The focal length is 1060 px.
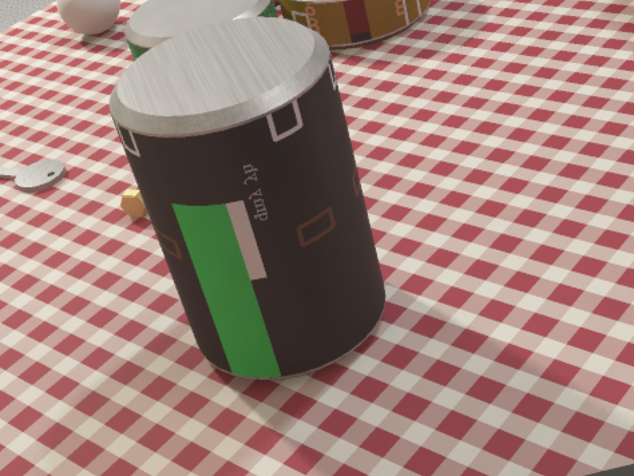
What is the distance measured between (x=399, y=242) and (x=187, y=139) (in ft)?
0.449

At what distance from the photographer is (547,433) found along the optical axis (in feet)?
1.091

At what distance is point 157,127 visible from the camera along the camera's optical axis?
32.2cm

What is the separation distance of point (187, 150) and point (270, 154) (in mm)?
25

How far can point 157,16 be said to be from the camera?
591 millimetres

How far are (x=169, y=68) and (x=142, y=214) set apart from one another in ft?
0.490

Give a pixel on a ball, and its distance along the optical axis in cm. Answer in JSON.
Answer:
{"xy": [88, 2], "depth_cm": 65.7}

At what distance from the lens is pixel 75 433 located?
380 millimetres

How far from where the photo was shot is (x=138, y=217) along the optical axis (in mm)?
489

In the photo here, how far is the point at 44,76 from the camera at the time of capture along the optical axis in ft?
2.122

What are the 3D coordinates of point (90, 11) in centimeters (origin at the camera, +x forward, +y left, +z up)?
(65.9, 14.1, 14.1)

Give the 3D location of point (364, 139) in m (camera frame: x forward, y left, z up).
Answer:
(0.503, -0.022, 0.047)

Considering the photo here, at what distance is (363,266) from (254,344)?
46mm

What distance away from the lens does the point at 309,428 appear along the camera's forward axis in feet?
1.172

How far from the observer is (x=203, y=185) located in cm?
32.8
